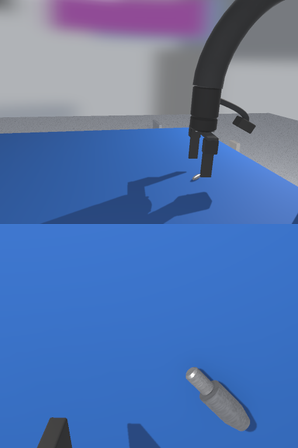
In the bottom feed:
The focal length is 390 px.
how far r the fingers from the plug
Give it in centimeters. 2.0 centimetres
